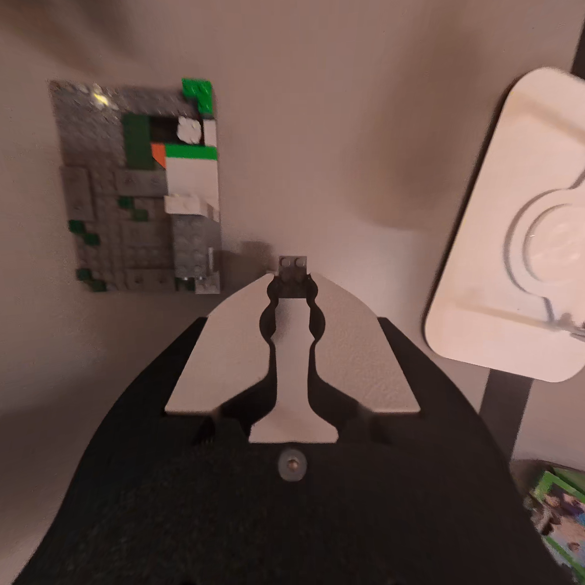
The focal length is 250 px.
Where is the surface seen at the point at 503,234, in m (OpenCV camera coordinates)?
(0.169, -0.046, 0.196)

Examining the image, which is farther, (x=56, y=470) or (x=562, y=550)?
(x=562, y=550)

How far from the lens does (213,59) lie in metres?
0.159

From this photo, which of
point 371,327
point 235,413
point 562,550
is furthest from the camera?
point 562,550

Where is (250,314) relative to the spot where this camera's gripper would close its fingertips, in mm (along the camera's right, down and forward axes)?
(-17, 17, -47)

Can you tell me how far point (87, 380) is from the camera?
18.6 cm

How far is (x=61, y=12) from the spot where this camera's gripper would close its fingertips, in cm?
21.0

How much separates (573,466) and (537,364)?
13.9cm

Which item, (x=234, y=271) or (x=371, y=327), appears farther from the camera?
(x=234, y=271)

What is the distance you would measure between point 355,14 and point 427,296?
0.669ft

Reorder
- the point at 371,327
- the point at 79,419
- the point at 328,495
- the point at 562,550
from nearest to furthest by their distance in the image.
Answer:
the point at 328,495 → the point at 371,327 → the point at 79,419 → the point at 562,550

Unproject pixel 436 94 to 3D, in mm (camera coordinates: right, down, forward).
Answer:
(103, -142, 176)

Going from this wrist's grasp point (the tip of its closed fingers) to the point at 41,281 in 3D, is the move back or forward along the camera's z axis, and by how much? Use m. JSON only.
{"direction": "forward", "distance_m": 0.027}

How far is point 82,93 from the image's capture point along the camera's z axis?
0.493ft

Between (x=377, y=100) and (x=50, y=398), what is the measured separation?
1.067 feet

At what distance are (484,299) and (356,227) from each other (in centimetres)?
12.6

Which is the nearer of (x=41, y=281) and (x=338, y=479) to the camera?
(x=338, y=479)

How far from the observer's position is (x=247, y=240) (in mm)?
181

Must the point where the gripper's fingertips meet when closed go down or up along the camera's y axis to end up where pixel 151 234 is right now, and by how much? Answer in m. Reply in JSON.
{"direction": "up", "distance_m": 0.031}

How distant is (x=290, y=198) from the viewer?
7.04 inches

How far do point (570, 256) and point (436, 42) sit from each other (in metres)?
0.191

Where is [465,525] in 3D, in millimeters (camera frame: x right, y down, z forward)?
(30, 40, 42)

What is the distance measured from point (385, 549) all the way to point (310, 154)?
0.194 metres

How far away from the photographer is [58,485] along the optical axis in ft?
0.654

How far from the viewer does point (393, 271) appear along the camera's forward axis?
0.645ft

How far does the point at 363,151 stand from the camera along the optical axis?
178mm

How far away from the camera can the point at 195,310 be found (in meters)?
0.186
